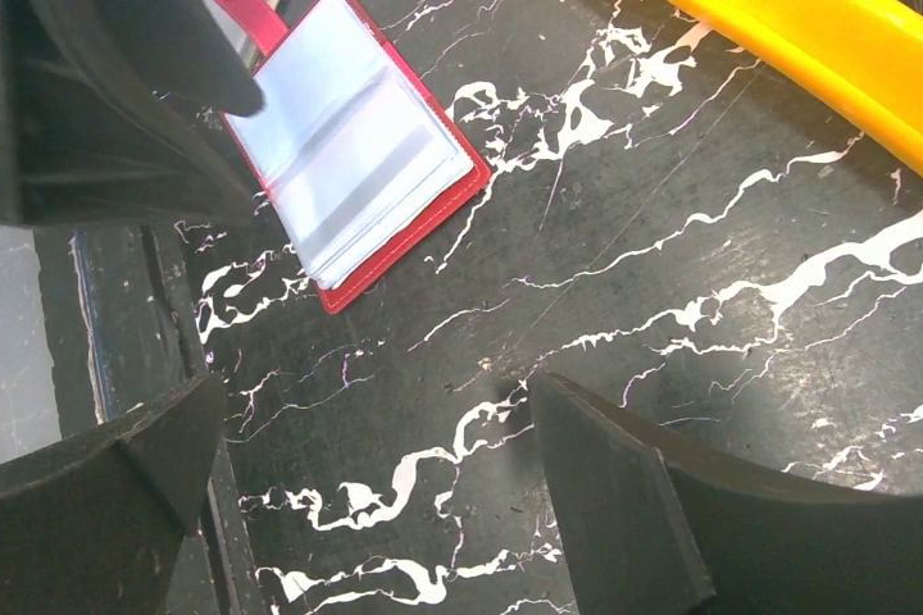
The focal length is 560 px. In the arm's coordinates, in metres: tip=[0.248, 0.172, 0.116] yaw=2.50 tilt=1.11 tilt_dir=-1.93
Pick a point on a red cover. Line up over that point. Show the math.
Red cover: pixel (260, 32)
Where the gripper would land: (497, 390)
Gap right in the picture ≈ -0.126 m
Gap up in the picture ≈ 0.208 m
Picture right, in the arm's axes = (cos(yaw), sin(yaw)) = (cos(2.50), sin(2.50)) = (-0.801, 0.598)
Picture up, in the arm's axes = (-sin(yaw), cos(yaw)) = (-0.598, -0.801)
Move = gap right × picture right + gap up × picture up = -0.126 × (-0.801, 0.598) + 0.208 × (-0.598, -0.801) = (-0.023, -0.242) m
Target = tip + move = (0.248, 0.172) + (-0.023, -0.242) = (0.225, -0.070) m
Length of the move = √((-0.023)² + (-0.242)²) = 0.243 m
Lined up already (within 0.02 m)? 0.243 ≥ 0.02, so no
